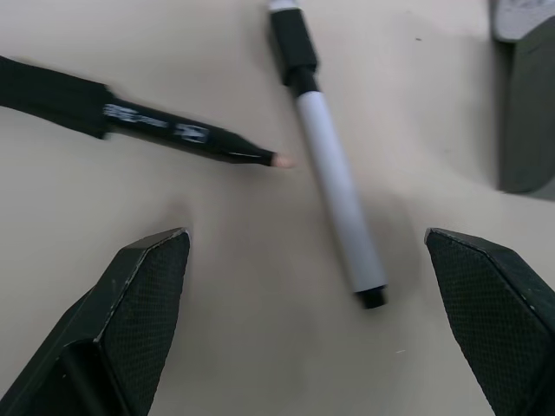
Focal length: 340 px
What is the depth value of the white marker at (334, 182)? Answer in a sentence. In this image, the depth of the white marker at (334, 182) is roughly 10.8 cm.
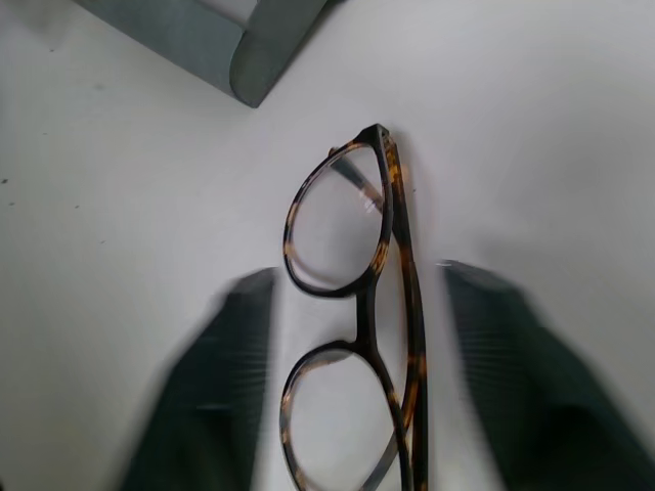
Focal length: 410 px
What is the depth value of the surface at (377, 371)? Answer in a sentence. In this image, the depth of the surface at (377, 371) is roughly 12.6 cm.
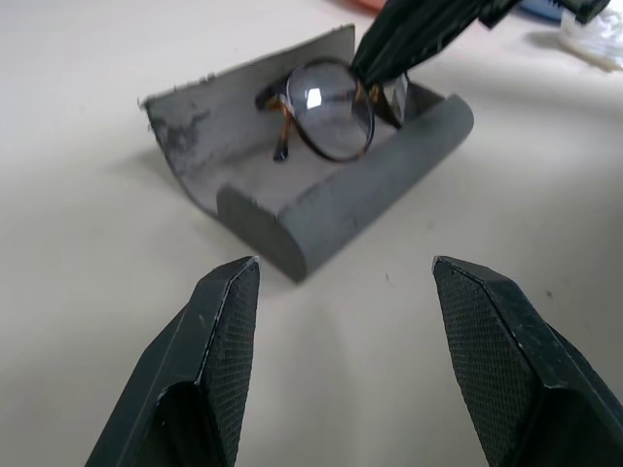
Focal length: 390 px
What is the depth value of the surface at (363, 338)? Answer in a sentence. In this image, the depth of the surface at (363, 338) is roughly 14.2 cm.
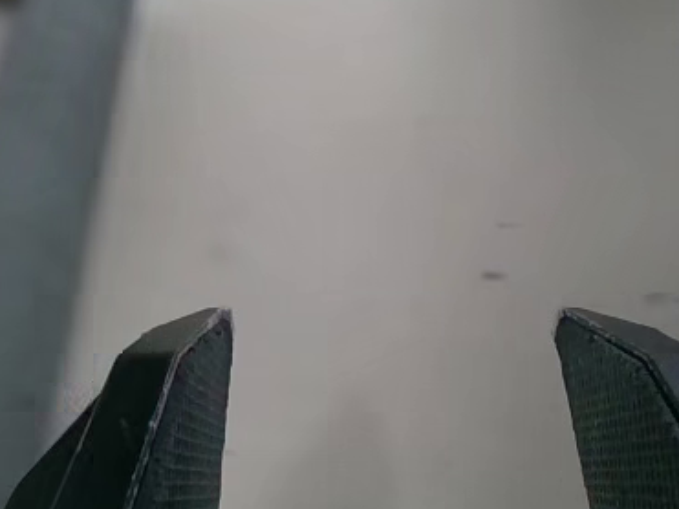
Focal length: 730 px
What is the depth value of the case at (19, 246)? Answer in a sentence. In this image, the depth of the case at (19, 246) is roughly 12.9 cm.
